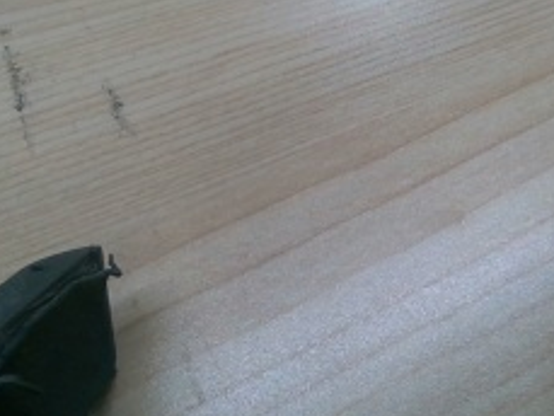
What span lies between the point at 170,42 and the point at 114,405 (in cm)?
9.1

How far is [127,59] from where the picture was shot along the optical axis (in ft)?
0.455

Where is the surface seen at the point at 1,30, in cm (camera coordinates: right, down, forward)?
(-7.3, -4.7, 14.5)

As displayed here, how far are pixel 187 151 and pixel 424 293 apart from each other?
2.45 inches

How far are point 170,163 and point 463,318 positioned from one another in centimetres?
7.3

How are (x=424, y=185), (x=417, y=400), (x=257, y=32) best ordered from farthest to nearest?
(x=257, y=32) > (x=424, y=185) > (x=417, y=400)

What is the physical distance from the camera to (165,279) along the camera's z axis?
109 millimetres

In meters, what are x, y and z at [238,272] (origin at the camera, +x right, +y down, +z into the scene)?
(-0.008, 0.013, 0.109)

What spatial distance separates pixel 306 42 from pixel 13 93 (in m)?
0.074

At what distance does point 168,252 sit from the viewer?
11.2cm

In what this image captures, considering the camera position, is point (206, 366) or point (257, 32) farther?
point (257, 32)

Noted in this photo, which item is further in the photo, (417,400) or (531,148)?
(531,148)

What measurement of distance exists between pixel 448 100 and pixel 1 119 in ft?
0.356

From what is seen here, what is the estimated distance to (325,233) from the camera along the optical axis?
11.3cm

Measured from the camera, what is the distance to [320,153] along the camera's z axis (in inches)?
4.82

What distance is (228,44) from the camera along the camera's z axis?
139mm

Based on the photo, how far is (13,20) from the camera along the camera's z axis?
147 millimetres

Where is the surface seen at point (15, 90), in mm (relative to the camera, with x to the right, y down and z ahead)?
(-65, -29, 135)

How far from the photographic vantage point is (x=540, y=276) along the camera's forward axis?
0.106 metres

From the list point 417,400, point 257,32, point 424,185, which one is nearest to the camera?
point 417,400

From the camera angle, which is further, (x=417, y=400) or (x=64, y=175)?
(x=64, y=175)

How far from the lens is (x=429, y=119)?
0.126 metres
